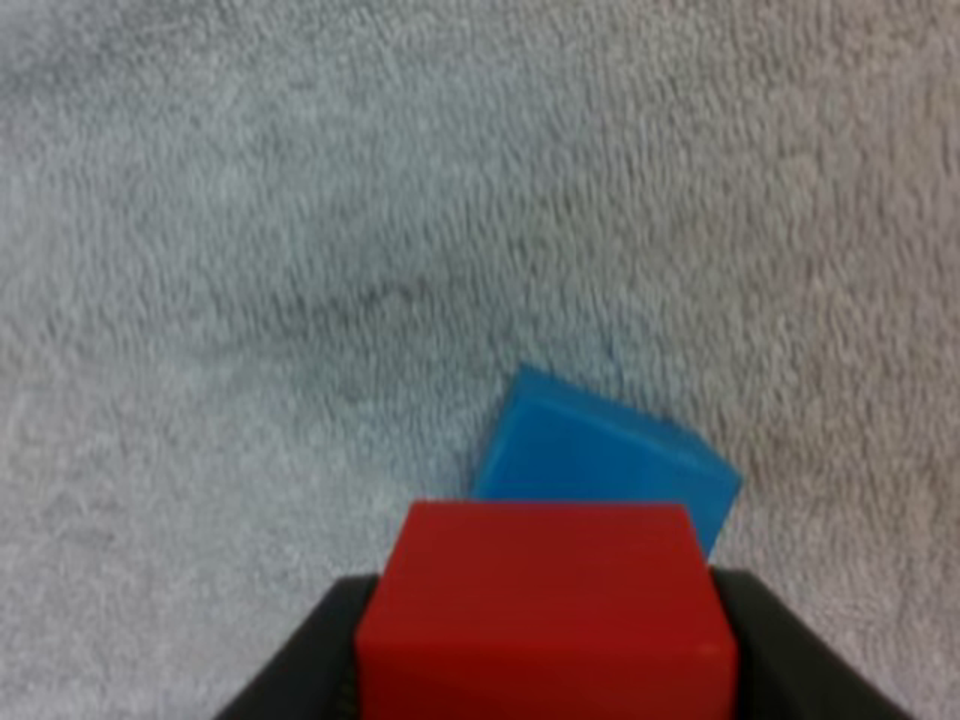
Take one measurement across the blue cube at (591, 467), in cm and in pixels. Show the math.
Real span ≈ 4.1 cm
Endpoints: (495, 429), (725, 521)
Apparent span = sqrt((725 - 495)^2 + (521 - 429)^2) = 248 px
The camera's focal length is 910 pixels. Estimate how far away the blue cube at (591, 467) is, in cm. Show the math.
Depth = focal length * real span / apparent span = 910 * 4.1 / 248 = 15.0 cm
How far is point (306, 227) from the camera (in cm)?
18.2
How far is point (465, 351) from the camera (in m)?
0.186
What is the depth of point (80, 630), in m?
0.203
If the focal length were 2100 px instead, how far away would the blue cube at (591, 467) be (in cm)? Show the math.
Depth = focal length * real span / apparent span = 2100 * 4.1 / 248 = 34.7 cm
